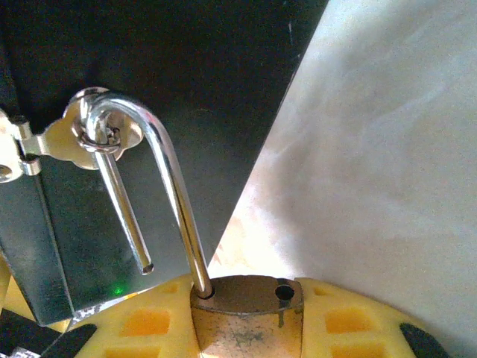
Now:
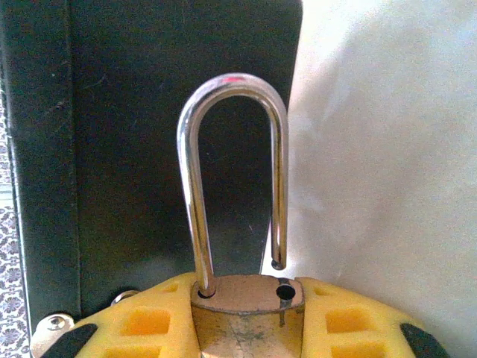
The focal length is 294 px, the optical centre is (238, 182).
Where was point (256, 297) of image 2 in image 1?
moved
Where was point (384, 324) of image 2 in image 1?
on the gripper
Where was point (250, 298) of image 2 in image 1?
moved
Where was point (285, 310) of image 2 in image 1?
moved
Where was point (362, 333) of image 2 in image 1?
on the gripper
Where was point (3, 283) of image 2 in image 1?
out of view
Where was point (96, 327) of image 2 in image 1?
on the gripper
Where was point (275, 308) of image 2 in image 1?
moved
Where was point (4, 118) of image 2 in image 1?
out of view
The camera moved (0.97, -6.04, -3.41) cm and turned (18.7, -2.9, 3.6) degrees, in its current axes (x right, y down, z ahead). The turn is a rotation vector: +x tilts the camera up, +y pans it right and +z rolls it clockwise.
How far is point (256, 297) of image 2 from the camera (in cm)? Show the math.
Match in image 1: it moved, so can't triangulate
Estimated depth ≈ 7.7 cm
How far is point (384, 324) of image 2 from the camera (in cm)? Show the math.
Match in image 1: it moves with the camera, so can't triangulate
Estimated depth ≈ 6.5 cm
